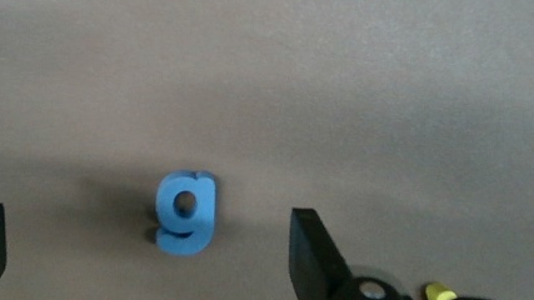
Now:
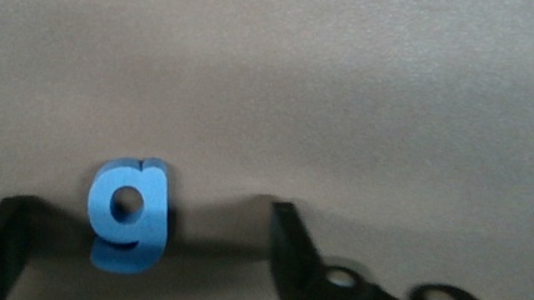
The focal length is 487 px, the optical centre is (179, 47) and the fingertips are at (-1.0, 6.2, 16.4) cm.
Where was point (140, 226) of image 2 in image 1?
[195, 221]
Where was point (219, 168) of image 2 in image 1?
[252, 179]
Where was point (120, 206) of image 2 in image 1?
[181, 206]
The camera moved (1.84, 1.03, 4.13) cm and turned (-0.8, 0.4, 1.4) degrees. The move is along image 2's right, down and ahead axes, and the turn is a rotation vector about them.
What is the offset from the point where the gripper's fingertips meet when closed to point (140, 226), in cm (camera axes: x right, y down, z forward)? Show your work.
In image 1: (195, 221)
Lens distortion: small
Without the rotation = (195, 221) rotated by (0.8, -0.4, -1.4) degrees = (196, 213)
Parallax in x = 196 - 140 = 56 px
Pixels from centre = 196 - 179 = 17 px
Depth = (focal length × move right - pixels from centre × move ahead) / parallax = (487 × 1.84 - 17 × 4.13) / 56 = (896.08 - 70.21) / 56 = 825.87 / 56 = 14.7 cm
Right of the camera = (x - centre x) × depth / focal length = (140 - 179) × 14.7 / 487 = -1.2 cm
Down from the camera = (y - centre y) × depth / focal length = (226 - 47) × 14.7 / 487 = 5.4 cm
Offset = (right, down, depth) - fingertips = (-1.2, 5.4, 14.7) - (-1.0, 6.2, 16.4) = (-0.2, -0.8, -1.7) cm
Between the fingers? yes
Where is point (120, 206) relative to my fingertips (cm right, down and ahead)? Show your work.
In image 1: (181, 206)
Lens distortion: small
Without the rotation = (181, 206) rotated by (0.8, -0.4, -1.4) degrees = (181, 198)
Parallax in x = 181 - 120 = 61 px
Pixels from centre = 181 - 179 = 2 px
Depth = (focal length × move right - pixels from centre × move ahead) / parallax = (487 × 1.84 - 2 × 4.13) / 61 = (896.08 - 8.26) / 61 = 887.82 / 61 = 14.6 cm
Right of the camera = (x - centre x) × depth / focal length = (120 - 179) × 14.6 / 487 = -1.8 cm
Down from the camera = (y - centre y) × depth / focal length = (206 - 47) × 14.6 / 487 = 4.8 cm
Offset = (right, down, depth) - fingertips = (-1.8, 4.8, 14.6) - (-1.0, 6.2, 16.4) = (-0.8, -1.4, -1.8) cm
Between the fingers? maybe
